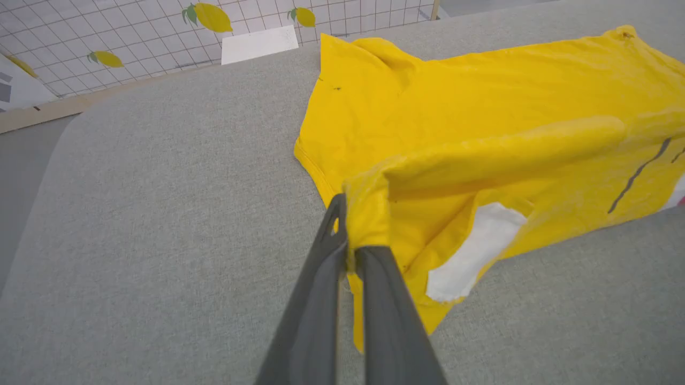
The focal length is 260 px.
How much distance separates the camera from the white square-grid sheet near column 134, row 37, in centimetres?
69.3cm.
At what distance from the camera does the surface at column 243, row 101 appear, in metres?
0.305m.
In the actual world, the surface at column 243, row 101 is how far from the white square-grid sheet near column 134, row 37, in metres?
0.671m.
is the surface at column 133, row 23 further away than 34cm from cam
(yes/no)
Yes.
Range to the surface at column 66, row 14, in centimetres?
59.9cm.
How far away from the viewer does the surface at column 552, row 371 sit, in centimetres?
17.0cm.
